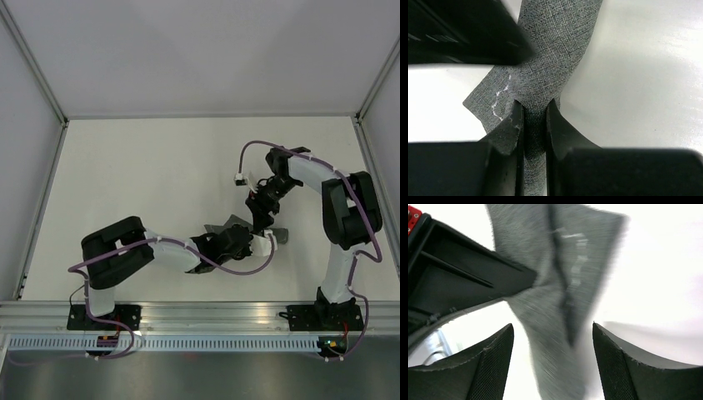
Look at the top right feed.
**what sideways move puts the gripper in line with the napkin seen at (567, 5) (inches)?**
0.7in right

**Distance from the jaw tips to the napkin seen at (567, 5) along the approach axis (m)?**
0.034m

